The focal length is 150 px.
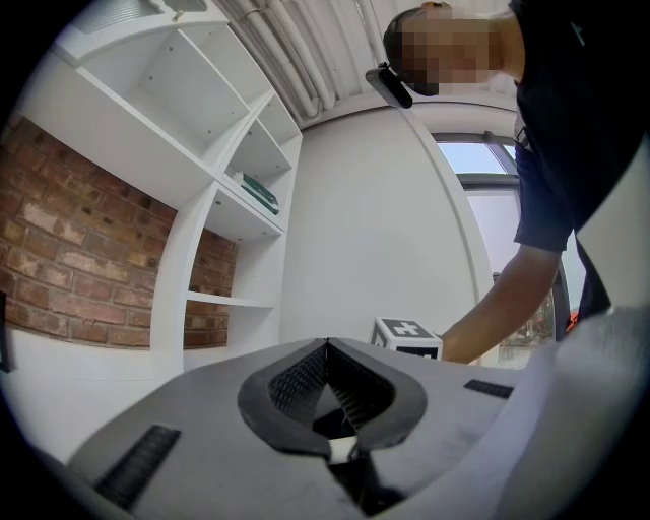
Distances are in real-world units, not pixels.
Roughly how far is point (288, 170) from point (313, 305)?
67.5 centimetres

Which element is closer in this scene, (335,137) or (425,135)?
(425,135)

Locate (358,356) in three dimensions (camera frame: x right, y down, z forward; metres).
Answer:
(0.018, 0.056, 0.078)

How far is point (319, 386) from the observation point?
9.0 cm

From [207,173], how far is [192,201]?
0.099 meters

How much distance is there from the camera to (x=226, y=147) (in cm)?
30.7

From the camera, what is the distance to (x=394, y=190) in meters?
0.820

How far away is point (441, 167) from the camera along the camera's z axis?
2.430ft

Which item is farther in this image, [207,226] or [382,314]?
[382,314]

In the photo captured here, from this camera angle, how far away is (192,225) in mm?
258

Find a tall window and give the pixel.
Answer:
(493, 214)

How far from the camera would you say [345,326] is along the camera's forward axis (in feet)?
2.280

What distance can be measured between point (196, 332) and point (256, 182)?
1.935 feet

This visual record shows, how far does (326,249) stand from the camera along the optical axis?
0.856 meters

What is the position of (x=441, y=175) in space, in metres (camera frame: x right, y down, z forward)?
(0.691, -0.508, 0.728)

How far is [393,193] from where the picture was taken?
2.686ft

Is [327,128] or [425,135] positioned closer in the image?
[425,135]

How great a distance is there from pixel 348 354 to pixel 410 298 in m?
0.678
